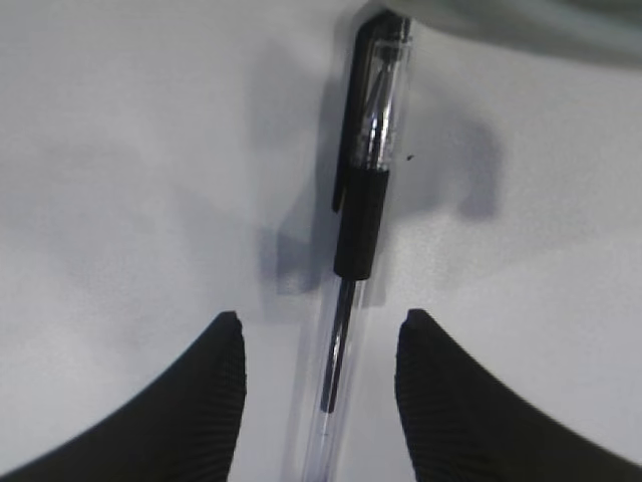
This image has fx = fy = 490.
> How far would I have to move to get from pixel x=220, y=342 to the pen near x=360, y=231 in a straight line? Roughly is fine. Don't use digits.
Two inches
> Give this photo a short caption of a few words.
Capped pen below a robot gripper
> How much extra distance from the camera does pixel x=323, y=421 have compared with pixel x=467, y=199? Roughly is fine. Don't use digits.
One inch
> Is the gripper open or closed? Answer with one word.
Open
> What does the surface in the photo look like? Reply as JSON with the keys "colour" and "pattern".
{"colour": "pale grey", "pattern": "plain"}
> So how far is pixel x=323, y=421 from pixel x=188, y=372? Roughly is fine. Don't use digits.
Three inches
